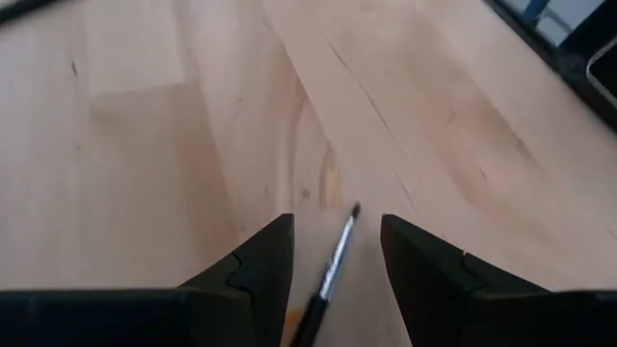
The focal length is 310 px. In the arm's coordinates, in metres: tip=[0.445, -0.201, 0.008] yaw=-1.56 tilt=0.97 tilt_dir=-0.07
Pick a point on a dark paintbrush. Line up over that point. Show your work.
Dark paintbrush: at (333, 270)
Spot straight below the gripper: (337, 237)
Gap right in the image ≈ -0.001 m
Gap up in the image ≈ -0.012 m
Image right, in the arm's axes = (cos(yaw), sin(yaw)) = (cos(-1.56), sin(-1.56)) = (0.011, -1.000)
Image up, in the arm's axes = (-sin(yaw), cos(yaw)) = (1.000, 0.011)
Move = gap right * image right + gap up * image up = -0.001 * (0.011, -1.000) + (-0.012) * (1.000, 0.011) = (-0.012, 0.001) m
Target = tip + move = (0.445, -0.201) + (-0.012, 0.001) = (0.433, -0.200) m
Distance to move = sqrt((-0.012)^2 + 0.001^2) = 0.012 m
Lined up before the move (within 0.02 m)? 0.012 < 0.02, so yes
